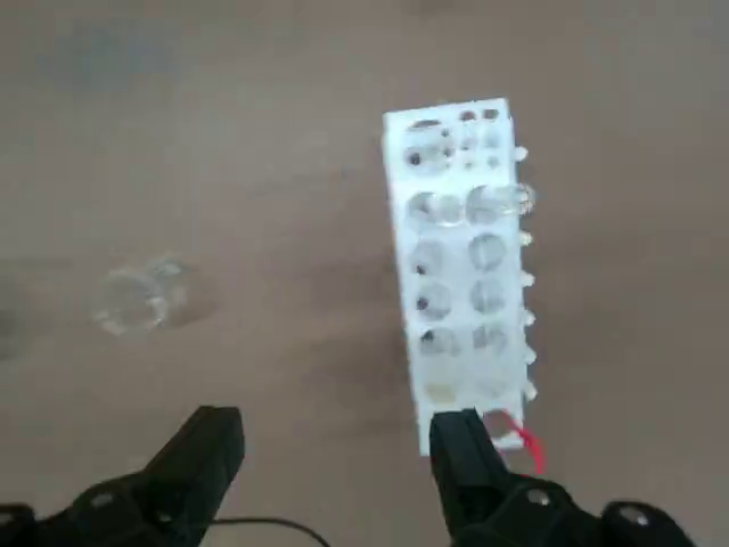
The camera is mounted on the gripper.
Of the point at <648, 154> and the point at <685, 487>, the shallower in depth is the point at <648, 154>.
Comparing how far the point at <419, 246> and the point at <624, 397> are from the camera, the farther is the point at <624, 397>.
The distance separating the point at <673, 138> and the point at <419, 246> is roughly 24.2 cm.
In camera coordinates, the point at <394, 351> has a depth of 38.5 cm.
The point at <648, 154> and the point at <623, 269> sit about 9.4 cm from each other.
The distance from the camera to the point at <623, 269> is 36.7 cm.
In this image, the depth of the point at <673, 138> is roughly 34.5 cm.
